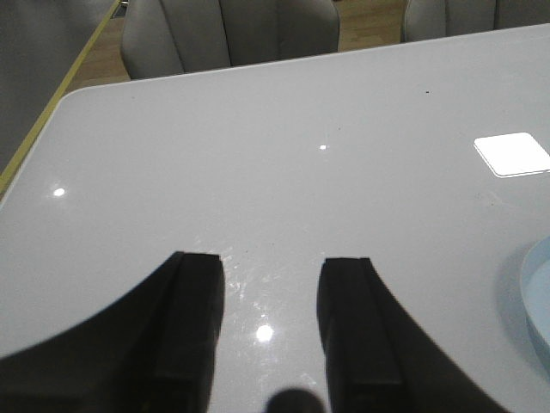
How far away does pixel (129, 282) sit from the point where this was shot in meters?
It's roughly 0.450 m from the lens.
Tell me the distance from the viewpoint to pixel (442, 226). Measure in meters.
Roughly 0.458 m from the viewpoint.
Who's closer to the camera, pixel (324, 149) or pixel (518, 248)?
Pixel (518, 248) is closest.
